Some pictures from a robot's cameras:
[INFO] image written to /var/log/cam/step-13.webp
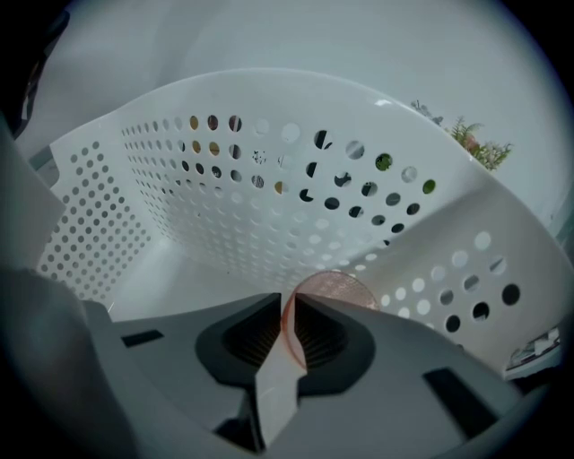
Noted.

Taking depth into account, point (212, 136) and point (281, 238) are 8.5cm apart.
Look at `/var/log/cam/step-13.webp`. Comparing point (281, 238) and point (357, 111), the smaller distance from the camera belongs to point (357, 111).
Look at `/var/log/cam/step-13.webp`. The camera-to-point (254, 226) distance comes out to 10.5cm.
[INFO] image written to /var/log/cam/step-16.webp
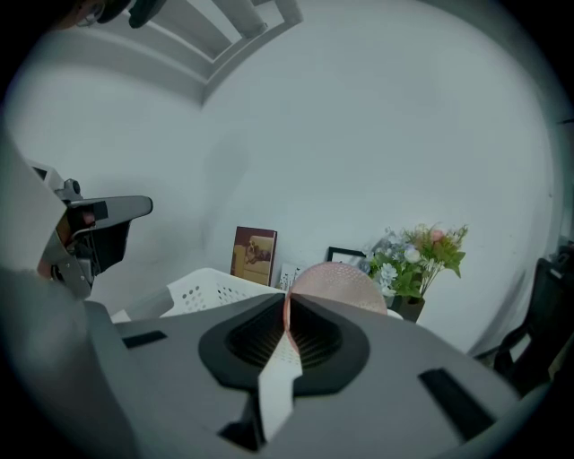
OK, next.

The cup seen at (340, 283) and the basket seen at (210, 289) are 24.0cm apart.
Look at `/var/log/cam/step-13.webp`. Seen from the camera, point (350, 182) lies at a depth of 6.6cm.
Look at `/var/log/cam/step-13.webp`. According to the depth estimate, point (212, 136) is 6.5cm from the camera.
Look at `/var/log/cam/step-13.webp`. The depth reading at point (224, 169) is 7.9cm.
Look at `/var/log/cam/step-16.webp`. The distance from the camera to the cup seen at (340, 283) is 12.5cm.
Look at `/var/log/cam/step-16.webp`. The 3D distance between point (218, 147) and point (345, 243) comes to 61.7cm.
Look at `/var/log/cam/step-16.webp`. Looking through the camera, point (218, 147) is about 48.7cm away.
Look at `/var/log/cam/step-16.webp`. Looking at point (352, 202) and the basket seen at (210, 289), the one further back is point (352, 202).
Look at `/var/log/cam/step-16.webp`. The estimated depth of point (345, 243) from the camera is 40.5cm.
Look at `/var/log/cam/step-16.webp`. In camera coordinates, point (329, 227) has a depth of 41.3cm.
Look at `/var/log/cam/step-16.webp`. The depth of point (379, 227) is 36.1cm.
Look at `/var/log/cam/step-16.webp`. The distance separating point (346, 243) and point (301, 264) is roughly 16.9cm.
